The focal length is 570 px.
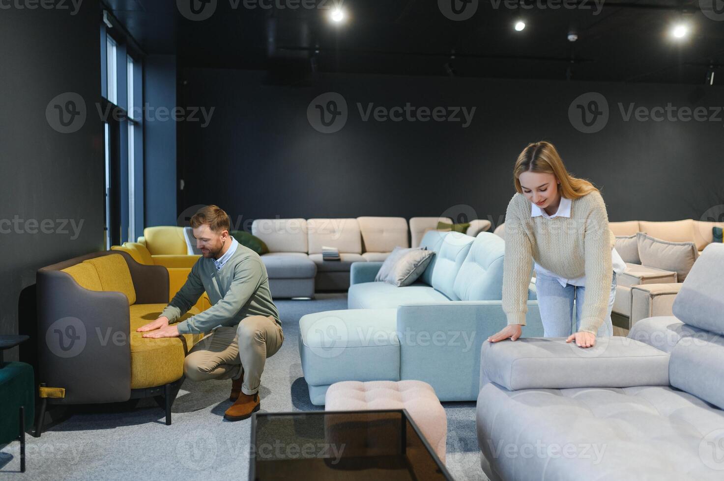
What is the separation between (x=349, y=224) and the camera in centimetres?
799

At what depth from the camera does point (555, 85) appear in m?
9.05

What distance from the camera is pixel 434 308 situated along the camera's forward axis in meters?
3.06

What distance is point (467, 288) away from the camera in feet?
12.0

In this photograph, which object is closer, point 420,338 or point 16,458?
point 16,458

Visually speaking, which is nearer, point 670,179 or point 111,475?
point 111,475

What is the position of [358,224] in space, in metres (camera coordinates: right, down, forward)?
(-0.05, -0.24, 8.09)

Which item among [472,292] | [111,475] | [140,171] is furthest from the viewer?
[140,171]

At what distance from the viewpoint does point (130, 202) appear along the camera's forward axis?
7.11 metres

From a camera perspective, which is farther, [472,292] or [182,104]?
[182,104]

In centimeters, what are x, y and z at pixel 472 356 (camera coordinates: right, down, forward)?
(61, 64, 310)

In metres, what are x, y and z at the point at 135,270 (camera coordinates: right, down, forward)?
(-1.69, 0.22, 4.22)

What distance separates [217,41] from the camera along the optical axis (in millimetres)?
6949

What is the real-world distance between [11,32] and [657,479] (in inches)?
134

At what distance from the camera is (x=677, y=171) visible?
936 cm

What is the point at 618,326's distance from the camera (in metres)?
4.81

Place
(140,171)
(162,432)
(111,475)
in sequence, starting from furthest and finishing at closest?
(140,171)
(162,432)
(111,475)

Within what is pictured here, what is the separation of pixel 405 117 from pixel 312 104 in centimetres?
146

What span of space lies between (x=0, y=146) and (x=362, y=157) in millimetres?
6215

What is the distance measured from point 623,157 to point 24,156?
343 inches

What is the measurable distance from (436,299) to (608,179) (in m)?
6.34

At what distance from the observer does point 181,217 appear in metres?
7.78

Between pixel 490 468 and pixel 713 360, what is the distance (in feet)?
2.82
